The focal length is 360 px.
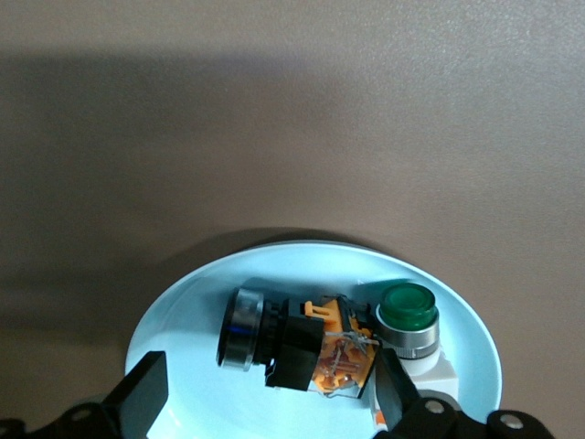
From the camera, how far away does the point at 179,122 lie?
13.9 centimetres

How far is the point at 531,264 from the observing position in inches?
6.25

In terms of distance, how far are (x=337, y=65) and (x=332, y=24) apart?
1.4 cm

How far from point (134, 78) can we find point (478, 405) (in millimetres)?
218

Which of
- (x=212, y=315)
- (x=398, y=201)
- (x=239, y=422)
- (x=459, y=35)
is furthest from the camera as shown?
(x=239, y=422)

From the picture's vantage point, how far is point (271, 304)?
0.156 meters

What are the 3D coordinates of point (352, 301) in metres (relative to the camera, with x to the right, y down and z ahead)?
(0.027, 0.036, 0.166)

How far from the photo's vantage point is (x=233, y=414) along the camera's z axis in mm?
201

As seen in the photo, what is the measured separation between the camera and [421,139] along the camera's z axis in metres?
0.138

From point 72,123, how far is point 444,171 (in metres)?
0.151

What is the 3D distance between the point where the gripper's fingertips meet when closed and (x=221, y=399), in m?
0.057

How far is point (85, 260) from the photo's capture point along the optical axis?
0.167 meters

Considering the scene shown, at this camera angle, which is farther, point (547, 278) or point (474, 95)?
point (547, 278)

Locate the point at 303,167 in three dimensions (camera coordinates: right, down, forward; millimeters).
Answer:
(3, -23, 144)

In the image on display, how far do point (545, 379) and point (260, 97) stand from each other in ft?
0.664

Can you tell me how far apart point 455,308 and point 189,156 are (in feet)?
0.429

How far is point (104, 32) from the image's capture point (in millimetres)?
127

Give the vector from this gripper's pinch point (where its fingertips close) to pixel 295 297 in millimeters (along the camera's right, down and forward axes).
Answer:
(10, -27, 3)

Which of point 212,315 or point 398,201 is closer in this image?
point 398,201

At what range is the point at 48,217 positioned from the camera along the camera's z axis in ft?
0.519

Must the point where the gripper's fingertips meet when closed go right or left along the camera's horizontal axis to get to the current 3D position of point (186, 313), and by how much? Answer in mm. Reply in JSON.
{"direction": "left", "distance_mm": 42}

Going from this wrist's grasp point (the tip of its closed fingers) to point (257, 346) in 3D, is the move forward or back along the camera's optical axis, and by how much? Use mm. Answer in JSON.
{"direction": "back", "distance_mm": 19}

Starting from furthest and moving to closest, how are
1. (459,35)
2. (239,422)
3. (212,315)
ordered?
(239,422) → (212,315) → (459,35)

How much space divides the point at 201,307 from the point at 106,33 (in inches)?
4.69

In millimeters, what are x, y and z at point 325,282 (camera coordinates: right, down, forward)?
(14, 27, 161)

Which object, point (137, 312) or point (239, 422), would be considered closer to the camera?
point (137, 312)

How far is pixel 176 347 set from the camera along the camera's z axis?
0.178 m
